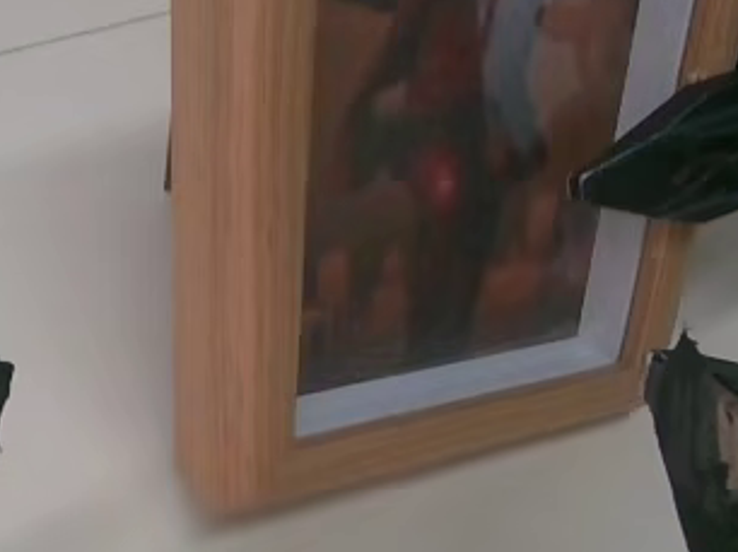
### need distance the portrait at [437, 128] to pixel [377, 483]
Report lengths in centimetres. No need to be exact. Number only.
8

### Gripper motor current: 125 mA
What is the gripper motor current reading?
The gripper motor current reads 125 mA.

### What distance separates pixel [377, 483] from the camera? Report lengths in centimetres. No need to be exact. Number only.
20

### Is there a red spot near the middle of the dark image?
Yes, there is a red spot near the middle of the dark image.

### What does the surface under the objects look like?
It is a plain, smooth, off-white surface.

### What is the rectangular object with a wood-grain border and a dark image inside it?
It is a picture frame holding a picture.

